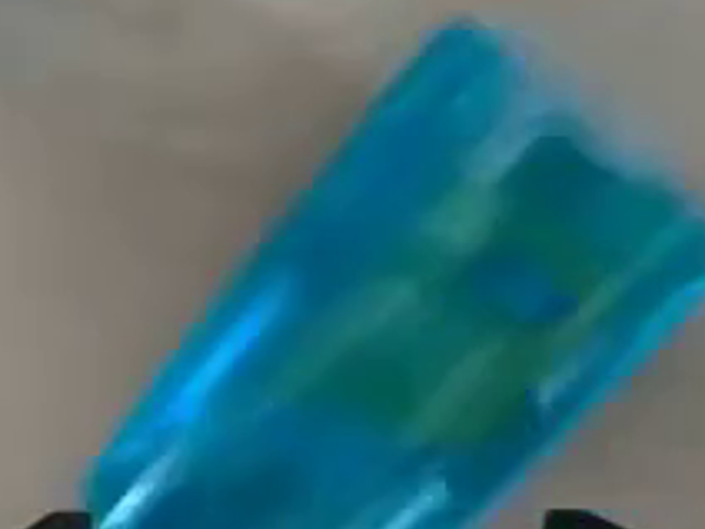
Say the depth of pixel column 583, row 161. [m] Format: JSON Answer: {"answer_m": 0.109}
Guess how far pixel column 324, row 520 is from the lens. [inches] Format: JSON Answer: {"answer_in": 4.3}
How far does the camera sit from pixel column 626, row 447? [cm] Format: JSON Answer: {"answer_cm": 13.2}
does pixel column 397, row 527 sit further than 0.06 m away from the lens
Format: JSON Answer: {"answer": true}
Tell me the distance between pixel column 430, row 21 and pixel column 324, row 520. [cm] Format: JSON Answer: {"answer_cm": 5.4}
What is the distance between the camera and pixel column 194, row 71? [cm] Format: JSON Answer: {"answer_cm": 12.3}
